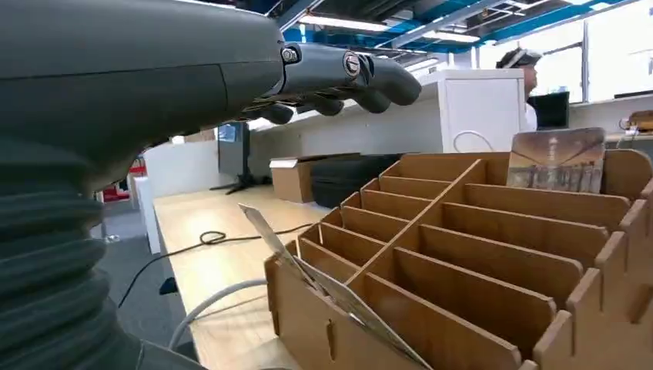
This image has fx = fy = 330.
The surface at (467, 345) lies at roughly 0.13 m from the camera.
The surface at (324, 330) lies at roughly 0.20 m from the camera.
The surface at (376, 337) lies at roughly 0.15 m from the camera.
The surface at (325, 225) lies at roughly 0.29 m from the camera.
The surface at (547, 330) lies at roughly 0.12 m from the camera.
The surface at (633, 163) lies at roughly 0.17 m from the camera.
